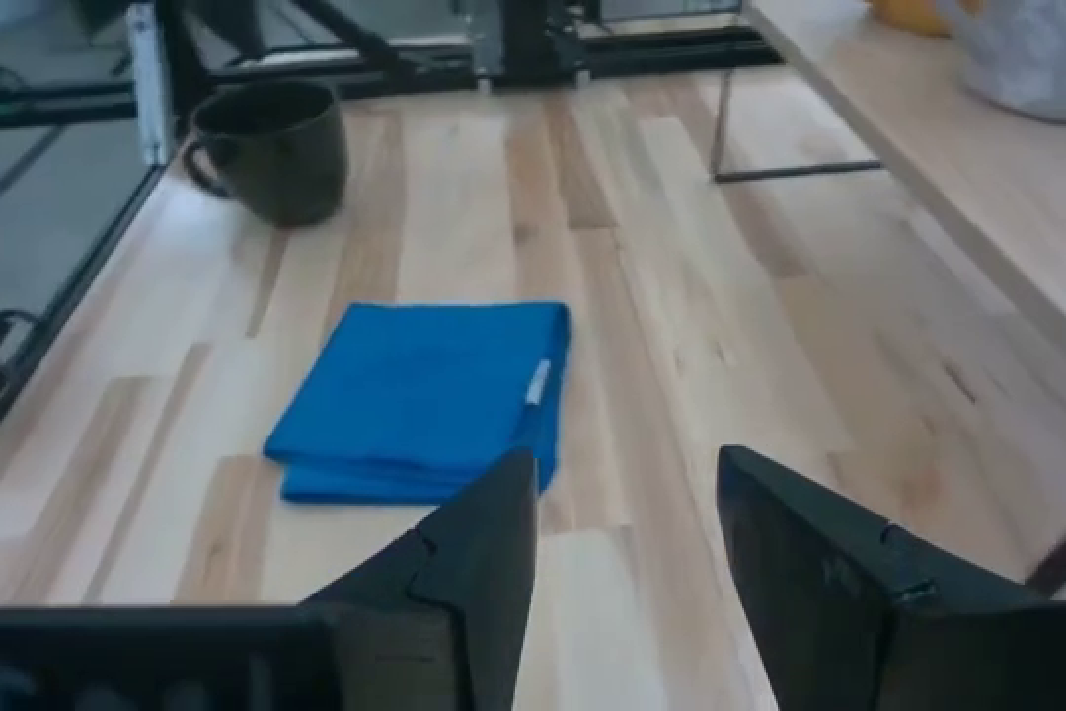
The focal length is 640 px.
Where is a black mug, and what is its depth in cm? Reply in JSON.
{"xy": [271, 147], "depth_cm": 45.7}
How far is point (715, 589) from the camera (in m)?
0.295
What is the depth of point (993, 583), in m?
0.061
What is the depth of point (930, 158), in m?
0.274
